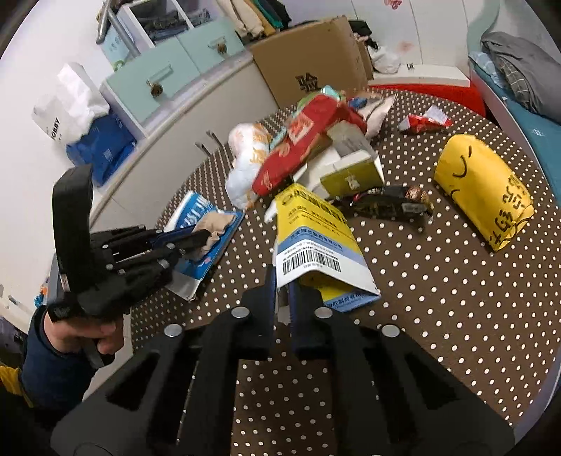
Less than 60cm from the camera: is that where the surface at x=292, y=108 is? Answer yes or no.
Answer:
Yes
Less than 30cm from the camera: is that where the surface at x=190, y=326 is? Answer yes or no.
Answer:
Yes
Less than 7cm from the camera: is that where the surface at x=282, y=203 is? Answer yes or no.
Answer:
No
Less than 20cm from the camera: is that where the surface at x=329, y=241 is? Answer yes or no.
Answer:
Yes
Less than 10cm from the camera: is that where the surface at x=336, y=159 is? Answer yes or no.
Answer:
No
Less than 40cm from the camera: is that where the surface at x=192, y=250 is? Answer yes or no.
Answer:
Yes
